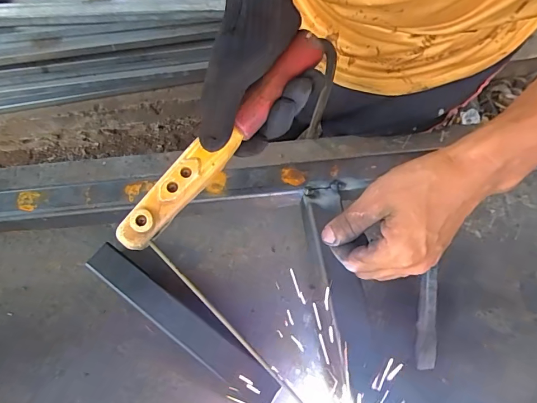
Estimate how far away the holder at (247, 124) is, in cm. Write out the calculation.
Edges: (316, 37), (123, 246)
Physical span ≈ 24.8 cm
Span in the image = √((316 − 123)² + (246 − 37)²) = 284 px
Focal length ≈ 380 px
Depth = focal length × physical span ÷ span in the image = 380 × 24.8 ÷ 284 = 33.2 cm
